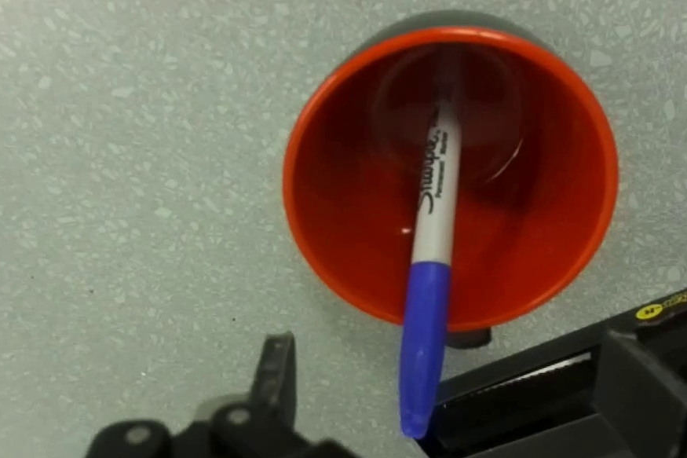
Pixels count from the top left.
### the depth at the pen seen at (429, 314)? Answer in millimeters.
Estimated at 168 mm.

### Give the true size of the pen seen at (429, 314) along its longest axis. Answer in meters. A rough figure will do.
Somewhere around 0.11 m.

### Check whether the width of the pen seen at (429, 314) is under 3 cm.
yes

